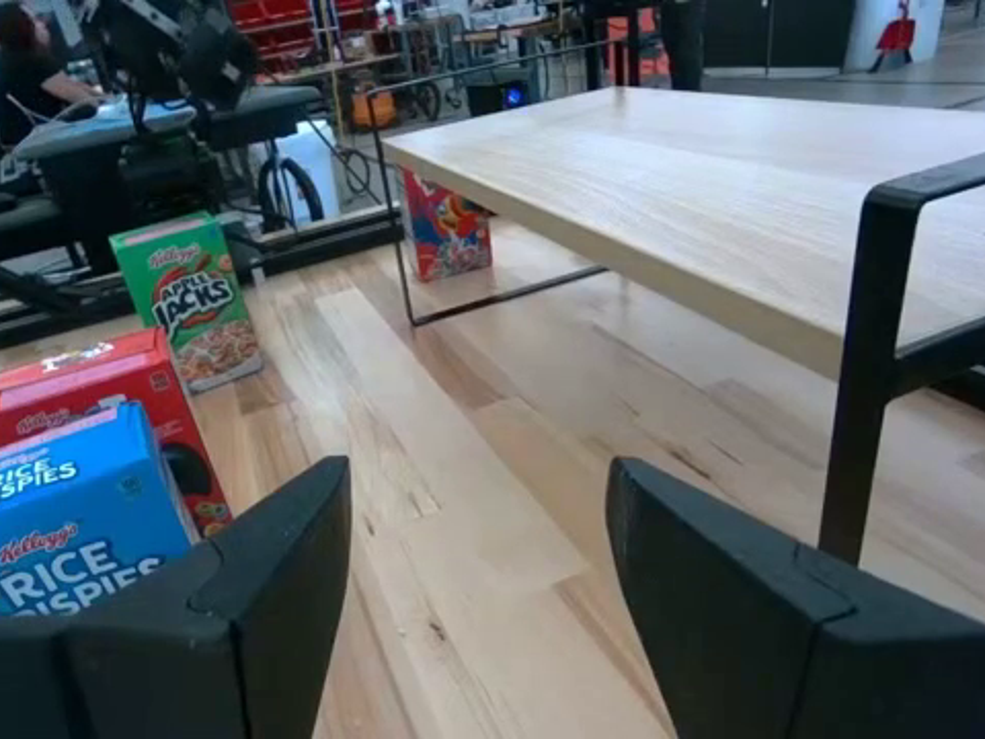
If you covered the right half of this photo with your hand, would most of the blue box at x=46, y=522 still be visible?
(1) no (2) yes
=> (2) yes
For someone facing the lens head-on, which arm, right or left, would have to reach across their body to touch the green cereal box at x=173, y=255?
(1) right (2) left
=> (2) left
